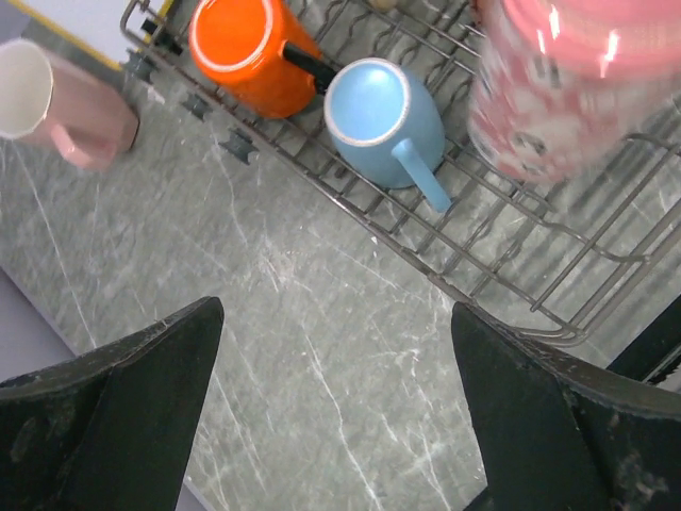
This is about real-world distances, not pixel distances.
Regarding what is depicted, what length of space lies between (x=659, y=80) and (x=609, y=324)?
0.201 m

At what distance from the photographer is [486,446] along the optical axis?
117 millimetres

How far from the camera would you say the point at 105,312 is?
45.5 centimetres

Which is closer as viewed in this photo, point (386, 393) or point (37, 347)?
point (386, 393)

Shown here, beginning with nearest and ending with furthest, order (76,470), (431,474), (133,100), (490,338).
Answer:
(76,470)
(490,338)
(431,474)
(133,100)

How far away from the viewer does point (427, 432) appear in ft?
1.192

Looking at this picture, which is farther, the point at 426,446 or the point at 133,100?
the point at 133,100

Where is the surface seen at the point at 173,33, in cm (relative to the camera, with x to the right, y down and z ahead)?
(-16.8, -22.8, 41.9)

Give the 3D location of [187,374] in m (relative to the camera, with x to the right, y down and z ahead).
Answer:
(-0.043, 0.033, 0.116)

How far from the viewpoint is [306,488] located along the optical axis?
0.391 m

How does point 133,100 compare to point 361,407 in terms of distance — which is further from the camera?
point 133,100

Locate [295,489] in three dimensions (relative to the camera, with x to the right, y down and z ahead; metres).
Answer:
(-0.042, 0.220, 0.394)

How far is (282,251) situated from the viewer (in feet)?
1.317

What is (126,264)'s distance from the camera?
449 mm

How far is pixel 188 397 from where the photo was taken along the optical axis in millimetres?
118

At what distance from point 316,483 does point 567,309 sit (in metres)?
0.273

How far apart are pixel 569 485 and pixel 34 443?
9.2 cm

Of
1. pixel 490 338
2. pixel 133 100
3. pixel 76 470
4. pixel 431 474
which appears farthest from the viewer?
pixel 133 100

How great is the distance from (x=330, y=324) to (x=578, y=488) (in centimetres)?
31.7

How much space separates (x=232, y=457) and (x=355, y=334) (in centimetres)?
17.9

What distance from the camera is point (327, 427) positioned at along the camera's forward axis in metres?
0.387

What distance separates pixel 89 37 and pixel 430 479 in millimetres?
525

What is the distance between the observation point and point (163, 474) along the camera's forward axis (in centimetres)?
10.4
